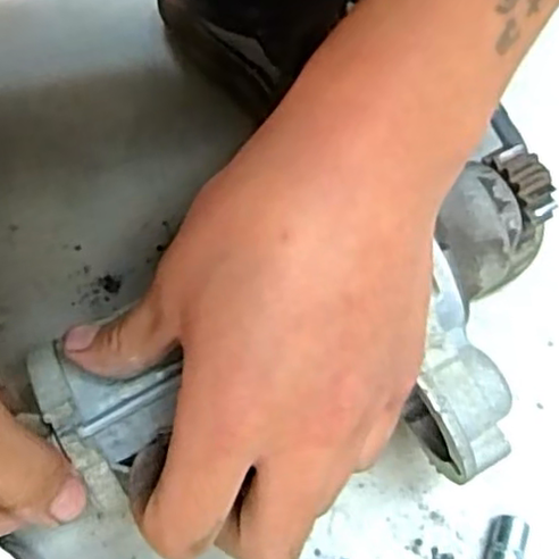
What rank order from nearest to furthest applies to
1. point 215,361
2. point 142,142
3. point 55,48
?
point 215,361 < point 142,142 < point 55,48

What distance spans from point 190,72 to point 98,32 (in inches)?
2.96

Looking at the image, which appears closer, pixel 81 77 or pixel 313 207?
pixel 313 207

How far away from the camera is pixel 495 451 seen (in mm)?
252

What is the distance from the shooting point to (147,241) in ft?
1.21

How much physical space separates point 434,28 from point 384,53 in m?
0.01

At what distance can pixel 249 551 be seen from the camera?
0.21 meters

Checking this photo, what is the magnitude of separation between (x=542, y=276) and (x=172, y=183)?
18.6 cm

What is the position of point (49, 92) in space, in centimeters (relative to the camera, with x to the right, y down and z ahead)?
(-13.7, -11.1, 43.3)

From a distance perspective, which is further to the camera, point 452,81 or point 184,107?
point 184,107

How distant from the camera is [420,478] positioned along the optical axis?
0.30m

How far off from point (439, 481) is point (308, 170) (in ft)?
0.54

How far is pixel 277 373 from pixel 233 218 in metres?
0.04

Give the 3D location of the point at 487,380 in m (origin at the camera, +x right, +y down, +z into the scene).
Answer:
(0.069, 0.034, 0.256)

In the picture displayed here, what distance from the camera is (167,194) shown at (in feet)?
1.26

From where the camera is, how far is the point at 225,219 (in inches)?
7.89

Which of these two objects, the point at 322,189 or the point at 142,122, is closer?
the point at 322,189

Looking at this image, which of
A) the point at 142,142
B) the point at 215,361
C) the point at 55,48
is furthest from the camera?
the point at 55,48

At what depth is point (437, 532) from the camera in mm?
294

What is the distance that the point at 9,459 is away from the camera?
21.0cm

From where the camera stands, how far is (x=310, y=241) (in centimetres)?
19.2

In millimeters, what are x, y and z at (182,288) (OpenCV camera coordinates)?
(-28, 2, 211)
